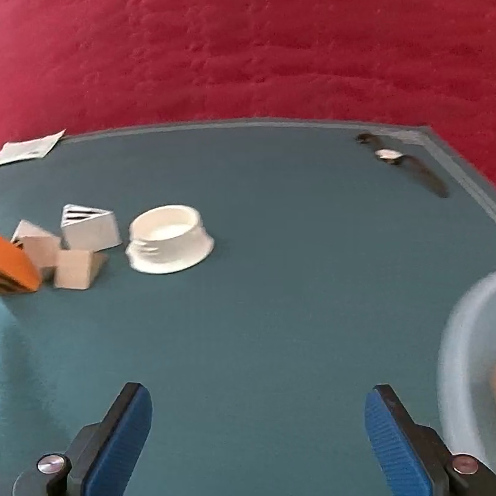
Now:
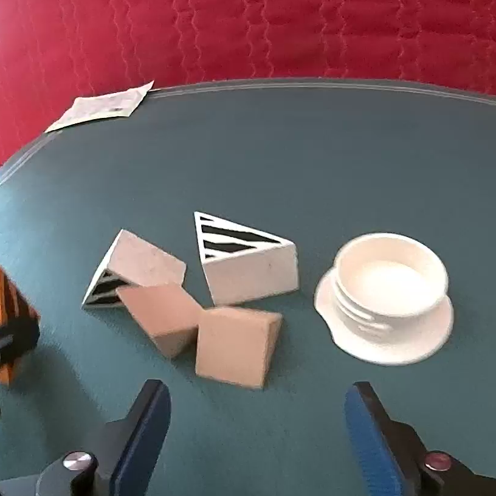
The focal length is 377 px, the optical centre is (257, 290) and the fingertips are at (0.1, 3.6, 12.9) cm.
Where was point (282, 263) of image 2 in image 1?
[107, 225]
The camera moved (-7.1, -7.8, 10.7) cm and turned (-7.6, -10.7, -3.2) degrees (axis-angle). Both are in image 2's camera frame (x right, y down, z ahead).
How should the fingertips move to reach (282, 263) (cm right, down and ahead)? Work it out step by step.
In image 1: (107, 225)
Lens distortion: too large to triangulate
Estimated depth ≈ 16.9 cm
Right of the camera = (x - centre x) · depth / focal length = (282 - 257) · 16.9 / 377 = 1.1 cm
Down from the camera = (y - centre y) · depth / focal length = (263 - 290) · 16.9 / 377 = -1.2 cm
Offset = (right, down, depth) - fingertips = (1.1, -1.2, 16.9) - (0.1, 3.6, 12.9) = (1.0, -4.8, 4.0) cm
Between the fingers? no
